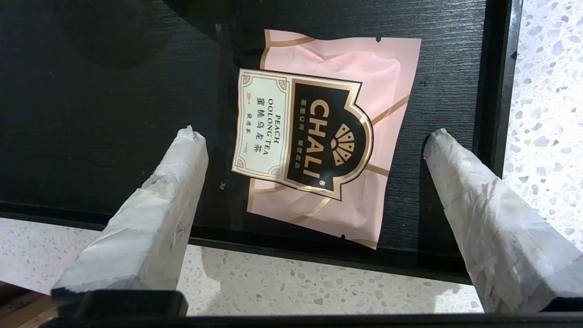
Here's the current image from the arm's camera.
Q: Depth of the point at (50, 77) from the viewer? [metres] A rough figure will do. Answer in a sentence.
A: From the viewpoint of this photo, the point at (50, 77) is 0.18 metres away.
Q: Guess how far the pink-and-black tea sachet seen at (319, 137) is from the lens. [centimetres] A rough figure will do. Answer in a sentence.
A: The pink-and-black tea sachet seen at (319, 137) sits 13 centimetres from the camera.
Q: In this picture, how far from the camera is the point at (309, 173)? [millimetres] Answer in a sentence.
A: In this image, the depth of the point at (309, 173) is roughly 135 millimetres.
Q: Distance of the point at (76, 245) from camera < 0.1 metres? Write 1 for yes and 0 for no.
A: 0
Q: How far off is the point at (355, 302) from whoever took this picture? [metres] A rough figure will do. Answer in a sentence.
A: The point at (355, 302) is at a depth of 0.16 metres.
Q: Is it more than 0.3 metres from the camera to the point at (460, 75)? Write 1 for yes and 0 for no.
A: 0
